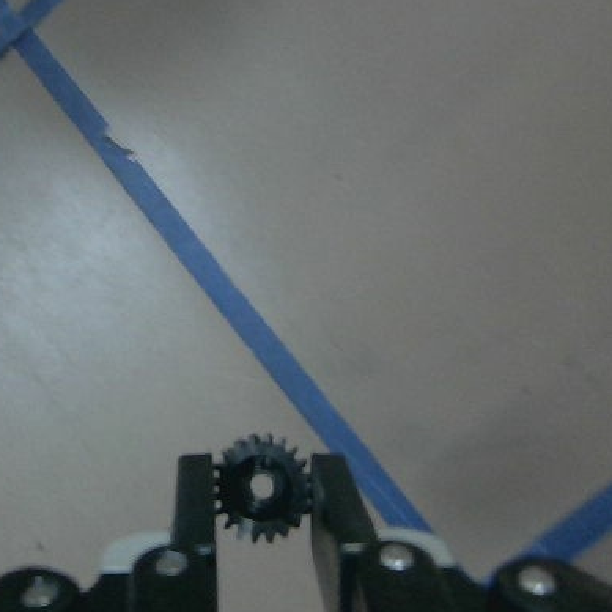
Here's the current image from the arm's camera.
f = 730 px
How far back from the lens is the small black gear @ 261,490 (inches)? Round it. around 6 inches
